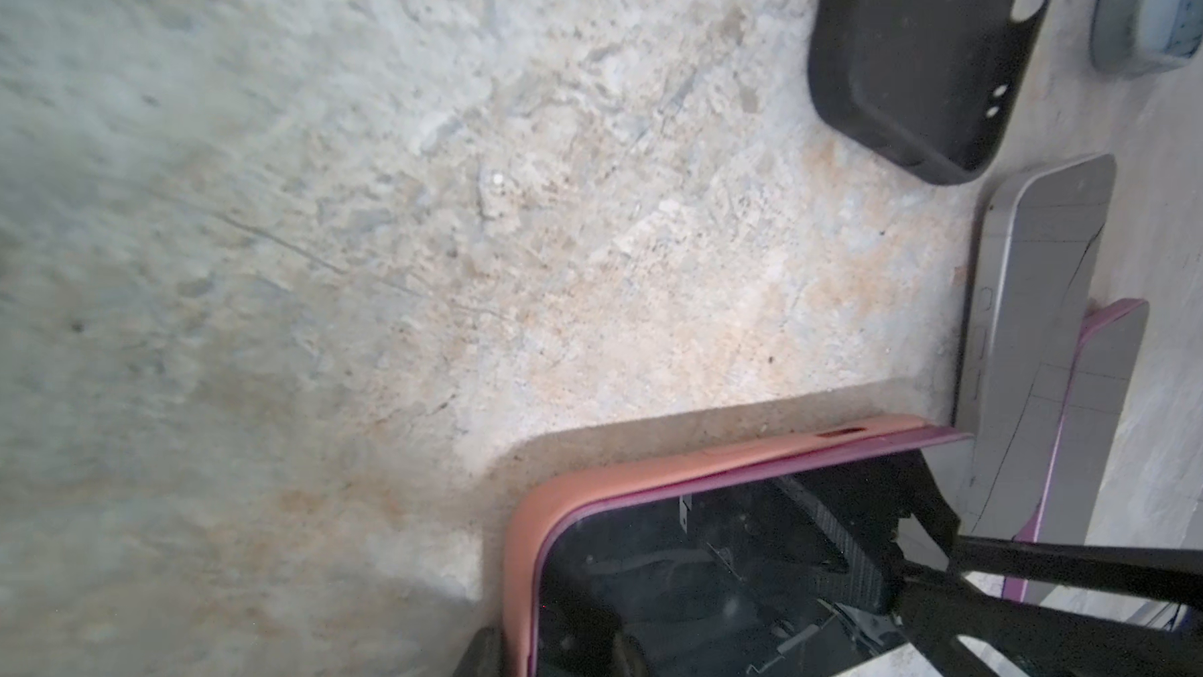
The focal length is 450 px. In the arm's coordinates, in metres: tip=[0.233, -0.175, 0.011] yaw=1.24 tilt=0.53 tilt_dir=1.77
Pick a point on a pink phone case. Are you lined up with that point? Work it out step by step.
Pink phone case: at (585, 493)
Spot straight below the gripper: (543, 653)
Gap right in the picture: about 0.006 m
Gap up in the picture: about 0.035 m
Picture right, in the arm's axes = (cos(yaw), sin(yaw)) = (cos(1.24), sin(1.24)) = (0.325, 0.946)
Picture up, in the arm's axes = (-sin(yaw), cos(yaw)) = (-0.946, 0.325)
Move = gap right * picture right + gap up * picture up = 0.006 * (0.325, 0.946) + 0.035 * (-0.946, 0.325) = (-0.031, 0.017) m
Target = tip + move = (0.233, -0.175) + (-0.031, 0.017) = (0.202, -0.158) m
Distance to move = sqrt((-0.031)^2 + 0.017^2) = 0.035 m
Lined up (within 0.02 m)? 0.035 >= 0.02, so no
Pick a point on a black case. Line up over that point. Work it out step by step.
Black case: at (920, 49)
Spot straight below the gripper: (543, 653)
Gap right in the picture: about 0.106 m
Gap up in the picture: about 0.126 m
Picture right, in the arm's axes = (cos(yaw), sin(yaw)) = (cos(1.24), sin(1.24)) = (0.325, 0.946)
Picture up, in the arm's axes = (-sin(yaw), cos(yaw)) = (-0.946, 0.325)
Move = gap right * picture right + gap up * picture up = 0.106 * (0.325, 0.946) + 0.126 * (-0.946, 0.325) = (-0.085, 0.141) m
Target = tip + move = (0.233, -0.175) + (-0.085, 0.141) = (0.148, -0.034) m
Distance to move = sqrt((-0.085)^2 + 0.141^2) = 0.165 m
Lined up before the move (within 0.02 m)? 0.165 >= 0.02, so no
